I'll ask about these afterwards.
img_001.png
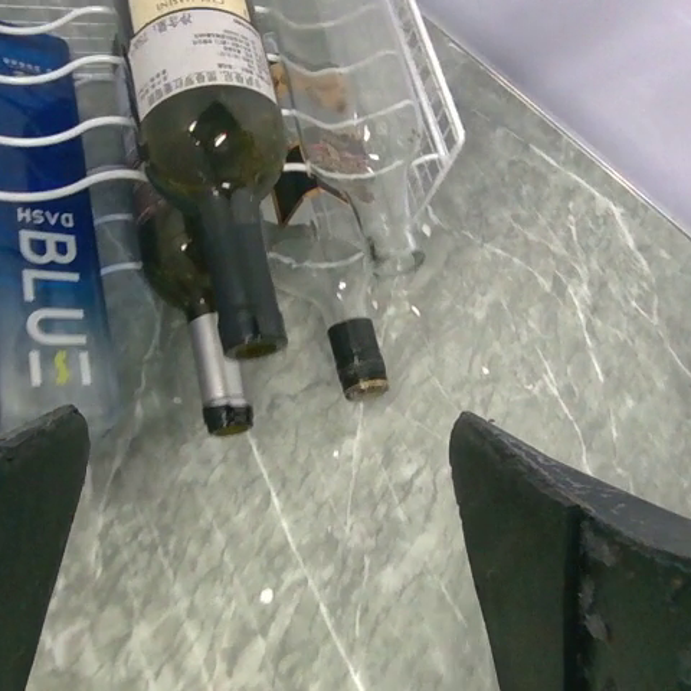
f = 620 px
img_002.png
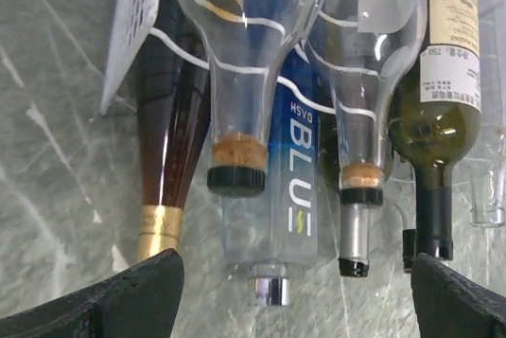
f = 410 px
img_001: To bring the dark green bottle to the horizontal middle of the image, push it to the right.
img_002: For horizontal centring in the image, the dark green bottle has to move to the left.
